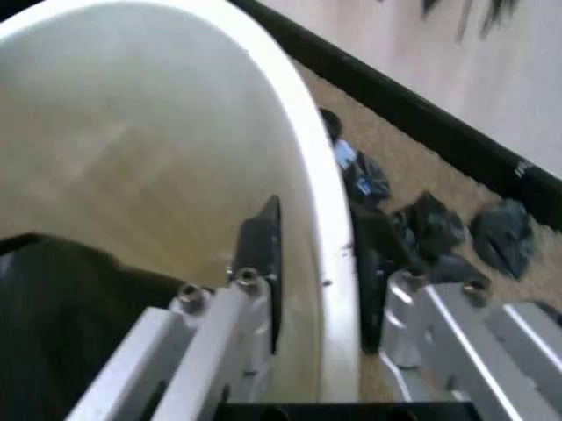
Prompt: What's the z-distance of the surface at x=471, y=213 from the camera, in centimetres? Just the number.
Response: 35.5

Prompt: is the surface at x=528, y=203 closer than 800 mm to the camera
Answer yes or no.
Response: yes

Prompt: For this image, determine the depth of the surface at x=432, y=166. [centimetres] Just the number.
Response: 38.2

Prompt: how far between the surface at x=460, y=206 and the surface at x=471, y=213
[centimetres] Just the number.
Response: 1.3

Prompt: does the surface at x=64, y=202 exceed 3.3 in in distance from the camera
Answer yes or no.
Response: yes

